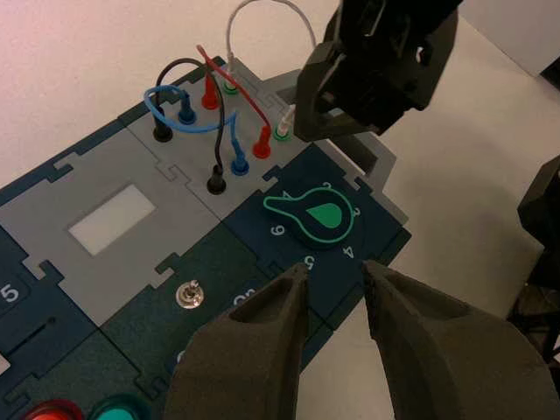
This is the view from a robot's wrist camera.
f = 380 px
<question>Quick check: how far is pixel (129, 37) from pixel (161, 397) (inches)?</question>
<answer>14.4</answer>
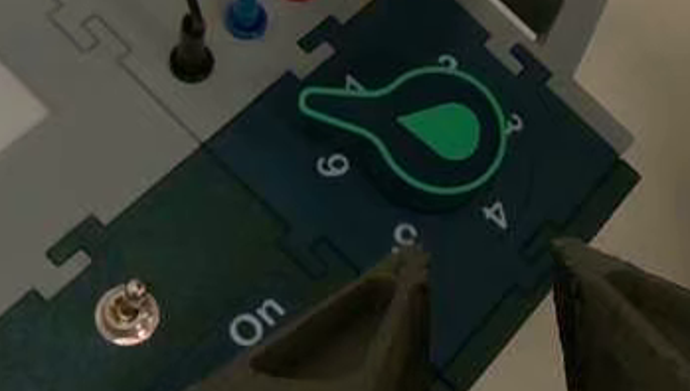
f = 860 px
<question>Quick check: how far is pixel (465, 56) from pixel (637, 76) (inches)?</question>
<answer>5.9</answer>
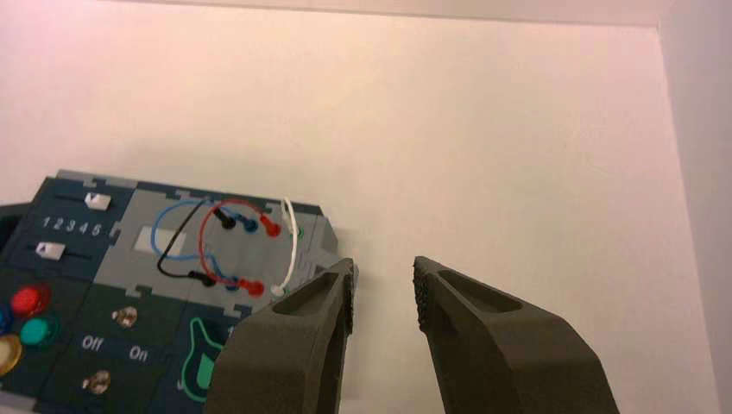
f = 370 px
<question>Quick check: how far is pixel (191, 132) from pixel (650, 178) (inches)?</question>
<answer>23.5</answer>
